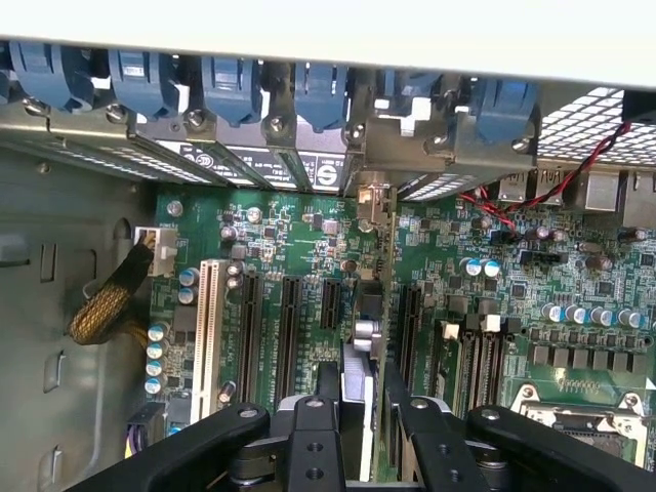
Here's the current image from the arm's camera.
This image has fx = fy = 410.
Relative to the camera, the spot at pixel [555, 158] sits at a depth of 0.174 meters.
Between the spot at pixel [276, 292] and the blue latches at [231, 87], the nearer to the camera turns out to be the blue latches at [231, 87].
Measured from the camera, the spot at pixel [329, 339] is 0.214 meters away.
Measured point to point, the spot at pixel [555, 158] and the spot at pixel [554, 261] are 0.058 meters apart.
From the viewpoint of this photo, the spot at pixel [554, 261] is 0.205 meters away.
